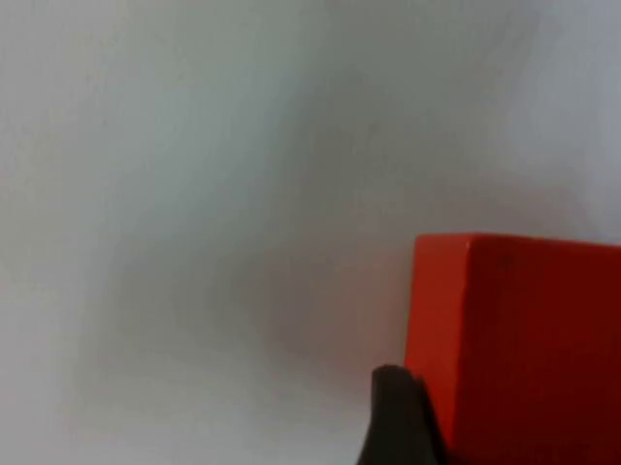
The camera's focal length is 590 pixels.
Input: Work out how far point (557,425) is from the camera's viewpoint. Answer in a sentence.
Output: Point (557,425) appears at a camera distance of 3.7 inches.
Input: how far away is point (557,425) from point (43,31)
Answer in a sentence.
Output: The Euclidean distance from point (43,31) to point (557,425) measures 5.1 inches.
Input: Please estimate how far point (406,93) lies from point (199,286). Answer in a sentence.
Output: The 3D distance between point (406,93) and point (199,286) comes to 2.5 inches.
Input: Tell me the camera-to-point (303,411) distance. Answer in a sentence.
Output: From the viewpoint of this photo, point (303,411) is 5.4 inches away.
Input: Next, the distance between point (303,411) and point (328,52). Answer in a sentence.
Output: Between point (303,411) and point (328,52), the distance is 3.2 inches.
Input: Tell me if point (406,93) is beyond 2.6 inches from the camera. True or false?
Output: True
